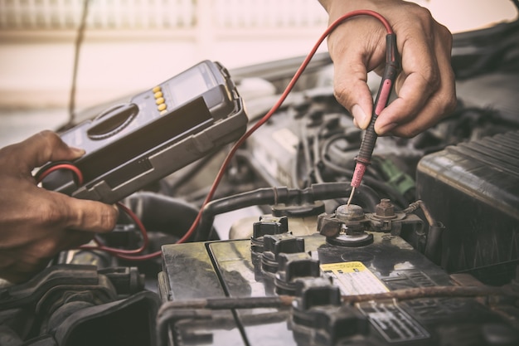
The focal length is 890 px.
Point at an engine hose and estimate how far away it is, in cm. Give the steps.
Position in the image: (283, 198)
Opposite edges: (201, 215), (371, 188)
Apparent size = sqrt((371 - 201)**2 + (215 - 188)**2) = 172 px
Actual size ~ 16.4 cm
Depth = focal length * actual size / apparent size = 890 * 16.4 / 172 = 84.9 cm
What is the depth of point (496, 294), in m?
0.67
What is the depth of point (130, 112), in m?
0.95
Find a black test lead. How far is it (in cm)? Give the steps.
Position in the image: (375, 113)
Opposite edges: (348, 204), (395, 35)
Apparent size = sqrt((395 - 348)**2 + (204 - 35)**2) = 175 px
Actual size ~ 15.7 cm
Depth = focal length * actual size / apparent size = 890 * 15.7 / 175 = 79.8 cm
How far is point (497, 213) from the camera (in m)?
0.79
